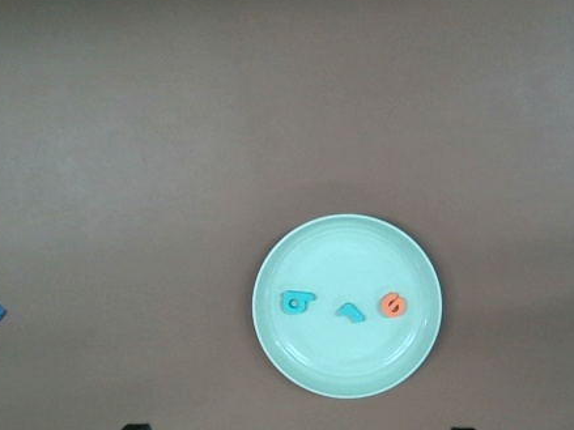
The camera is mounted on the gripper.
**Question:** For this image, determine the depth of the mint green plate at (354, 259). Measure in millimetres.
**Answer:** 548 mm

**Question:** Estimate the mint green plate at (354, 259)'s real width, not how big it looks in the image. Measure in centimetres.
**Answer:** 19.9 cm

